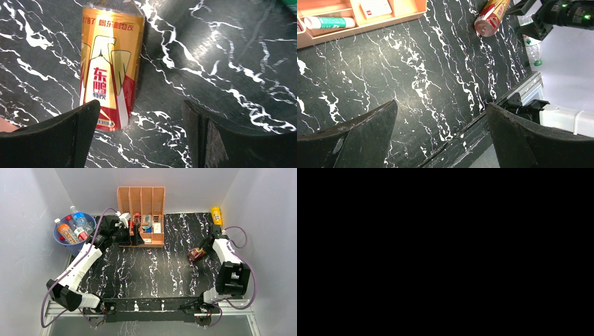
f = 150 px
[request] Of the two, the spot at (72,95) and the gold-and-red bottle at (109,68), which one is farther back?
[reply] The spot at (72,95)
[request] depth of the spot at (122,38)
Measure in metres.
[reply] 0.150 meters
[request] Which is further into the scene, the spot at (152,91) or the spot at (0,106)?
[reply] The spot at (0,106)
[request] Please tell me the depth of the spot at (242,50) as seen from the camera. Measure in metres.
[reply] 0.196 meters
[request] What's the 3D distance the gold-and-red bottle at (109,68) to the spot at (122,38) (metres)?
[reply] 0.033 meters
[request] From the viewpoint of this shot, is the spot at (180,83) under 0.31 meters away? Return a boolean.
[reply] True
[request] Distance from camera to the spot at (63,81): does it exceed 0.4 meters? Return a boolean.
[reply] False
